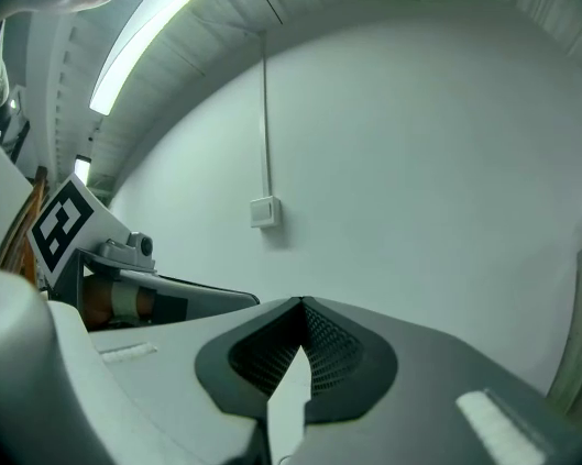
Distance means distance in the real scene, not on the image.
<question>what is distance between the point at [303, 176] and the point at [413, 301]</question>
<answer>about 44.0 cm</answer>
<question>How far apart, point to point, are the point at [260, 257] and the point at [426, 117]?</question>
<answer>about 64.1 cm</answer>
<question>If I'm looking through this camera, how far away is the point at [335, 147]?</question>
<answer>about 42.6 cm</answer>
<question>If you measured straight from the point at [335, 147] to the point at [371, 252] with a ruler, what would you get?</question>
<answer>about 30.4 cm</answer>
